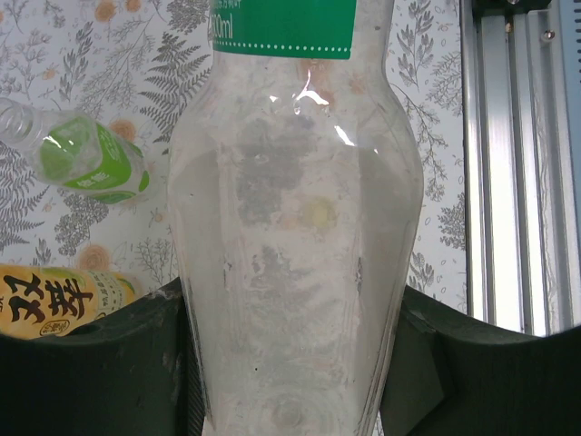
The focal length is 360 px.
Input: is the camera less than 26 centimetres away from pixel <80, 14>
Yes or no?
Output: no
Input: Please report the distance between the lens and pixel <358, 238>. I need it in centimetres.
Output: Approximately 8 centimetres.
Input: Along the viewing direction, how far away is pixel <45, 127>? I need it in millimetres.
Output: Around 256 millimetres.
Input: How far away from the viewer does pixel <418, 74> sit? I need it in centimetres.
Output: Depth: 36 centimetres.
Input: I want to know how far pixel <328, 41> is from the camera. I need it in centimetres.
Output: Somewhere near 7 centimetres.
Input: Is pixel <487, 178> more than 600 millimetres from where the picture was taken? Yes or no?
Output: no
